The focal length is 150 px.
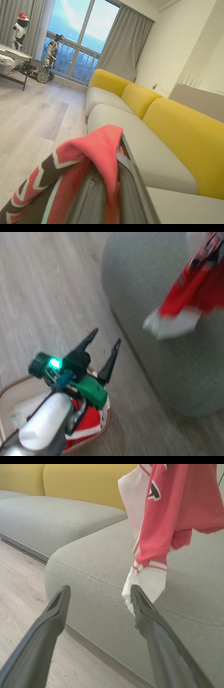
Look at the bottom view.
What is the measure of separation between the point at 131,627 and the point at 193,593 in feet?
0.51

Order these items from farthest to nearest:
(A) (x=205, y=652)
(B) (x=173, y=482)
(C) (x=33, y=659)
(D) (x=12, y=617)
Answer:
(D) (x=12, y=617)
(A) (x=205, y=652)
(B) (x=173, y=482)
(C) (x=33, y=659)

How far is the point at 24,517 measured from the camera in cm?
93.4

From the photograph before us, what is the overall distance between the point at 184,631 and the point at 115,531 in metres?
0.43

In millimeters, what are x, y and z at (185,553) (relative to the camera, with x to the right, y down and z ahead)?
(213, -65, 451)

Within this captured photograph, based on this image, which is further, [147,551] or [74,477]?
[74,477]

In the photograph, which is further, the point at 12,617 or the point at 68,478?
the point at 68,478

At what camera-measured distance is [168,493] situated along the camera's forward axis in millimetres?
181

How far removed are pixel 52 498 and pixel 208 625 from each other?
1423 millimetres

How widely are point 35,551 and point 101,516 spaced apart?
0.51 metres

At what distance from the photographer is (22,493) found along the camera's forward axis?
1551 millimetres

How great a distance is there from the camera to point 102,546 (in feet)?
1.61

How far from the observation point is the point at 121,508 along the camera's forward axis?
1131mm

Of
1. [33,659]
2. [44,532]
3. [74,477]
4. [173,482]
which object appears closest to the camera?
[33,659]

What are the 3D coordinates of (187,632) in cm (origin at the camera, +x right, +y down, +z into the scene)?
(14.8, 11.1, 30.9)

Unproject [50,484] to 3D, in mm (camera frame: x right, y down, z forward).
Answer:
(-634, -942, 1481)

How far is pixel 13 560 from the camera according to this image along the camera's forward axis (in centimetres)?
108.4

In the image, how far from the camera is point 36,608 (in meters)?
0.72

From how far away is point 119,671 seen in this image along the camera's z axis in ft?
1.72

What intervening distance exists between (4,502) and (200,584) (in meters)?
1.45

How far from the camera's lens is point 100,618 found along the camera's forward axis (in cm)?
39.8

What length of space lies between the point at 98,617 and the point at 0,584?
2.527ft

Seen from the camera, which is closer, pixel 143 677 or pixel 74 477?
pixel 143 677
